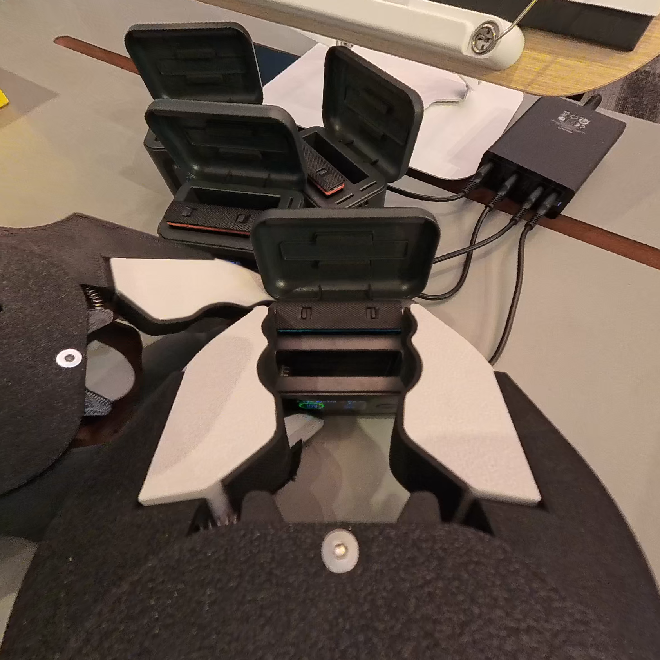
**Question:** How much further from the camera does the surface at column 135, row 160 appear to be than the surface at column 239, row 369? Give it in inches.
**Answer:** 7.3 in.

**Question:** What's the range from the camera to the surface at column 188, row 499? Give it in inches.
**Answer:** 2.4 in.

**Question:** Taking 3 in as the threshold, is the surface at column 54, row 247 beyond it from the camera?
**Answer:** Yes.

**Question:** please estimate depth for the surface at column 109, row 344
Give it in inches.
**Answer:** 5.2 in.

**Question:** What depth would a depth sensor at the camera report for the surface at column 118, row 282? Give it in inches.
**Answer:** 4.7 in.

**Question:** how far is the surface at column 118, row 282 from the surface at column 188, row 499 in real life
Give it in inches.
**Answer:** 3.6 in.

